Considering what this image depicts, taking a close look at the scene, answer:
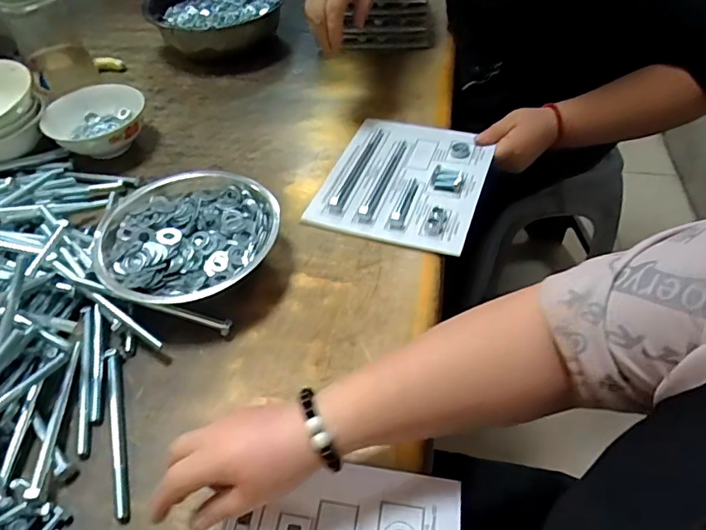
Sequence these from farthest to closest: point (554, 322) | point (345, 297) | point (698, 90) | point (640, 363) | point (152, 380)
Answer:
1. point (698, 90)
2. point (345, 297)
3. point (152, 380)
4. point (554, 322)
5. point (640, 363)

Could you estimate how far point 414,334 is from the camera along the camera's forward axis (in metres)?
0.487

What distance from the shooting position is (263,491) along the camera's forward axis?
32.9 cm

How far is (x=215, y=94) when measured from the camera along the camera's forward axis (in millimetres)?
808

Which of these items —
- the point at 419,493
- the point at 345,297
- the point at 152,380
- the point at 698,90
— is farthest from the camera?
the point at 698,90

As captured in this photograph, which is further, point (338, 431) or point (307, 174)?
point (307, 174)

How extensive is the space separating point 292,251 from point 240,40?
0.464 meters

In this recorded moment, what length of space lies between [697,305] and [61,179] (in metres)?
0.682

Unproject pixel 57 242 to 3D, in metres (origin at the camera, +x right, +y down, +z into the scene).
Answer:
(-0.311, -0.024, 0.542)

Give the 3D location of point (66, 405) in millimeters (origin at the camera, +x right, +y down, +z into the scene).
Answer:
(-256, 126, 461)

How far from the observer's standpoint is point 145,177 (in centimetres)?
67.7

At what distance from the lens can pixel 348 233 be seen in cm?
58.8

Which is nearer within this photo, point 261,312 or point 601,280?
point 601,280

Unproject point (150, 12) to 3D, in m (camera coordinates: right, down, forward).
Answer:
(-0.360, -0.448, 0.915)

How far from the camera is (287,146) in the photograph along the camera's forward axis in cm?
71.1

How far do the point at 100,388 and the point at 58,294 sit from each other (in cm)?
12.3

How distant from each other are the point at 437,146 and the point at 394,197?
0.116m

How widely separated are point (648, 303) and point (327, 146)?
0.515 metres

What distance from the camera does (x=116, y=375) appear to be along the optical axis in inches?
18.82

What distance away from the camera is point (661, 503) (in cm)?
23.3

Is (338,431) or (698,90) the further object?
(698,90)

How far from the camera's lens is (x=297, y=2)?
1.031 meters

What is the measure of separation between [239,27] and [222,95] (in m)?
0.123
